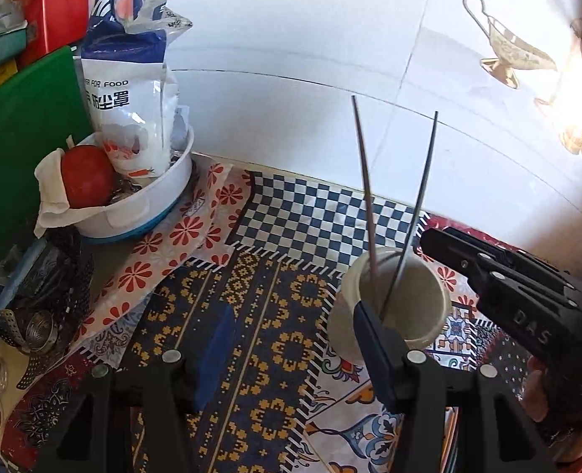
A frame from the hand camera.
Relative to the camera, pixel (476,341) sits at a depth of 0.252 m.
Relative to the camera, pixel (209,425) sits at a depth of 0.181 m.
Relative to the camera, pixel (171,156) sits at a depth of 0.241 m.
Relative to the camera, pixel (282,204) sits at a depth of 0.354 m.
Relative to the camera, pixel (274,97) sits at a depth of 0.261 m.
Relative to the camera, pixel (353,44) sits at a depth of 0.195 m.
